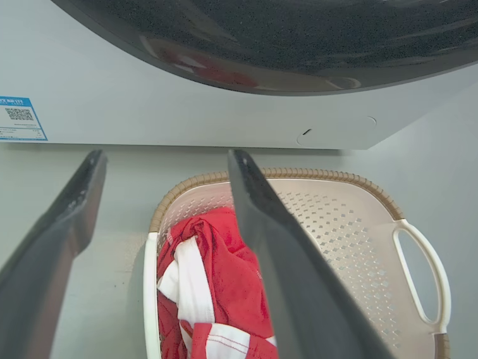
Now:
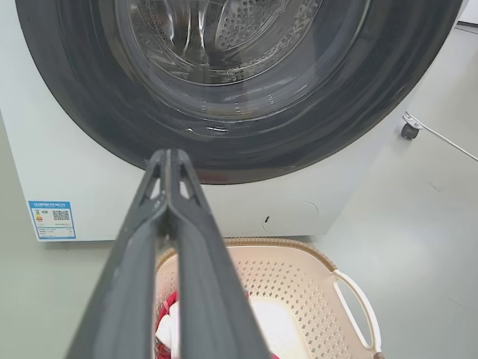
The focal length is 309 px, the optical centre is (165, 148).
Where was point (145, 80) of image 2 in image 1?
out of view
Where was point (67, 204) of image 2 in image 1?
[26, 101]
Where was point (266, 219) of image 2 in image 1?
[305, 132]
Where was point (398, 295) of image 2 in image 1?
[428, 223]
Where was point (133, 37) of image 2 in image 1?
out of view
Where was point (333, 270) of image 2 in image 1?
[399, 218]
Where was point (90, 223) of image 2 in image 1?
[64, 126]
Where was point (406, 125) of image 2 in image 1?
hidden
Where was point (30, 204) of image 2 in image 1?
out of view
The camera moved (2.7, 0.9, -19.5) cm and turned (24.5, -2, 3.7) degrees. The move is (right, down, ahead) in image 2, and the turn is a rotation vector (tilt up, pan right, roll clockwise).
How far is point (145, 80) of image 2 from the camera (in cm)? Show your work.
In image 1: out of view, so can't triangulate
Depth ≈ 41.1 cm
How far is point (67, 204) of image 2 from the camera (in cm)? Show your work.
In image 1: (26, 101)
Lens distortion: small
Without the rotation = (26, 101) rotated by (-24.5, 2, -3.7) degrees = (36, 244)
Shift in y = 244 - 204 = 40 px
Pixels from centre = 244 - 148 = 96 px
Depth = (focal length · move down - pixels from centre · move ahead) / shift = (309 · 0.9 - 96 · (-19.5)) / 40 = (278.1 - (-1872)) / 40 = 2150.1 / 40 = 53.8 cm
